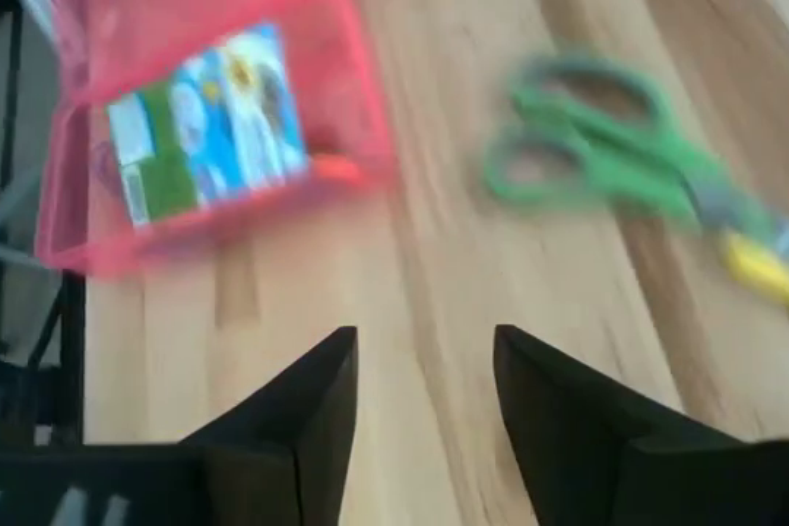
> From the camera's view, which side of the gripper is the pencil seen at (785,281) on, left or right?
Right.
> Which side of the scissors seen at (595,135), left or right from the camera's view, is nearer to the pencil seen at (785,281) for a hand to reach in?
Right.
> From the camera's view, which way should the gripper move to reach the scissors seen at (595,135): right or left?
Right.
